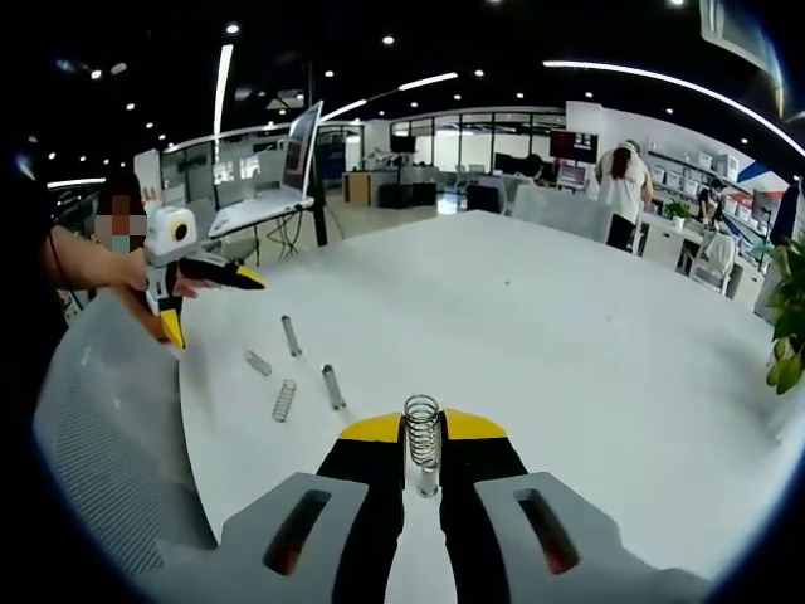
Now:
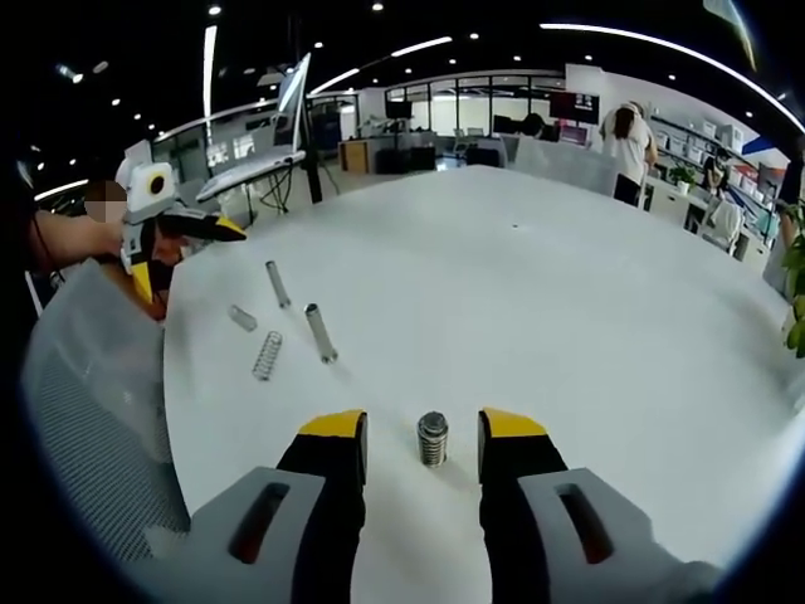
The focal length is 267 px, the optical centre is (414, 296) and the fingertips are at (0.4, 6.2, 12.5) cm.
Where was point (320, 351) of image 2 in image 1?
[330, 400]
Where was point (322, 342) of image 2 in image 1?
[333, 394]
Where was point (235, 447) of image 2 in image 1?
[256, 477]
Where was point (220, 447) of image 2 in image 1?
[242, 476]
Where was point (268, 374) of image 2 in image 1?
[285, 417]
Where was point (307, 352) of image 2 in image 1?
[319, 400]
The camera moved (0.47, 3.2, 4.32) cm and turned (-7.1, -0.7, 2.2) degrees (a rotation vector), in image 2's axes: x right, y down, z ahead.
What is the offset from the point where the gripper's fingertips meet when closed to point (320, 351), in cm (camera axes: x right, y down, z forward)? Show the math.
Match in image 1: (330, 400)
Lens distortion: small
With the camera's turn undone = (330, 400) rotated by (7.1, 0.7, -2.2) degrees = (340, 366)
Parallax in x = 340 - 320 = 20 px
Pixels from centre = 340 - 414 = -74 px
Depth = (focal length * move right - pixels from centre * move ahead) / parallax = (267 * 0.47 - (-74) * 4.32) / 20 = (125.49 - (-319.68)) / 20 = 445.17 / 20 = 22.3 cm
Right of the camera ~ -8.3 cm
Down from the camera ~ 4.9 cm
Offset = (right, down, depth) - fingertips = (-8.3, 4.9, 22.3) - (0.4, 6.2, 12.5) = (-8.7, -1.3, 9.8) cm
Would closing now pinch that exact spot? no
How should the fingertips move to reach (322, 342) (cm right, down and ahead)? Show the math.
Match in image 1: (333, 394)
Lens distortion: too large to triangulate
Estimated depth ~ 21.6 cm
Right of the camera ~ -7.8 cm
Down from the camera ~ 4.0 cm
Offset = (right, down, depth) - fingertips = (-7.8, 4.0, 21.6) - (0.4, 6.2, 12.5) = (-8.2, -2.2, 9.1) cm
Would closing now pinch that exact spot? no
